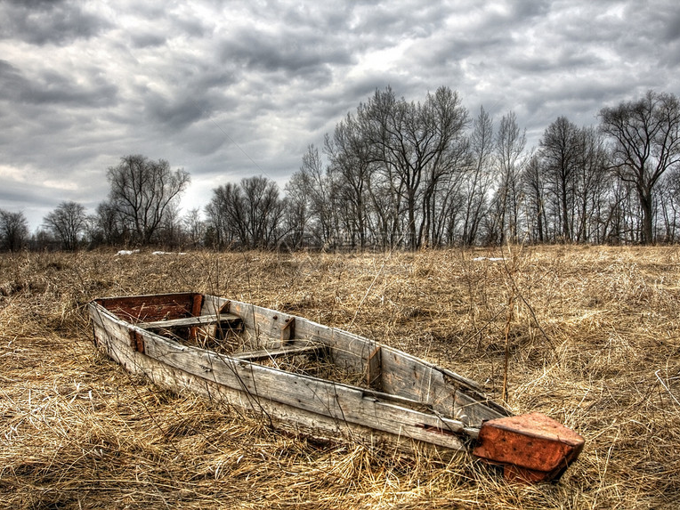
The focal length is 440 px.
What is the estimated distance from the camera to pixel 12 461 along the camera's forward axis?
2.87 m

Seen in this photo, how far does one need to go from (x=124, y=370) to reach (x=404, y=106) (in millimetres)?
34690

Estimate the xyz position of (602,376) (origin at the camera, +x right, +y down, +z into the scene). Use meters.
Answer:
(2.47, 1.15, 4.11)

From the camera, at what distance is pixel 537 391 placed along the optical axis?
3779 mm

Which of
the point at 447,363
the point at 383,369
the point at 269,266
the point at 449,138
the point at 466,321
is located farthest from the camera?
the point at 449,138

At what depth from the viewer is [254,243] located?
16.8 metres

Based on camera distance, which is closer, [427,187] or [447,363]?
[447,363]

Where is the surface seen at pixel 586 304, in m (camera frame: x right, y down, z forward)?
(3.83, 0.77, 6.81)

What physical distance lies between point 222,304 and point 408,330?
2457 mm

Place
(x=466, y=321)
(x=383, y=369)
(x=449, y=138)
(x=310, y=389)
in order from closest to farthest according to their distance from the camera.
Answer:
(x=310, y=389)
(x=383, y=369)
(x=466, y=321)
(x=449, y=138)

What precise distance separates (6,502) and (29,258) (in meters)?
11.2

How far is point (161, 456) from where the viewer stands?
2.95 meters

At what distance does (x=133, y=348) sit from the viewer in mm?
4118

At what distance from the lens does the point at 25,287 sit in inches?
326

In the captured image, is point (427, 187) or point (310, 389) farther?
point (427, 187)

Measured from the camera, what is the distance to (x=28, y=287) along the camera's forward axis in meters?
8.26

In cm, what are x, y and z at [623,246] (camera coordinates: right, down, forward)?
(1192, -34, 1836)

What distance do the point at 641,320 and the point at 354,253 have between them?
7924mm

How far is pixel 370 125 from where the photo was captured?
3606cm

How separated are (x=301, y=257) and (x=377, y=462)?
9.38m

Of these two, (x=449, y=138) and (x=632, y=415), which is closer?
(x=632, y=415)

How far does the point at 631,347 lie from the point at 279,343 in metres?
3.70

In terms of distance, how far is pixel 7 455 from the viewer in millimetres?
2952
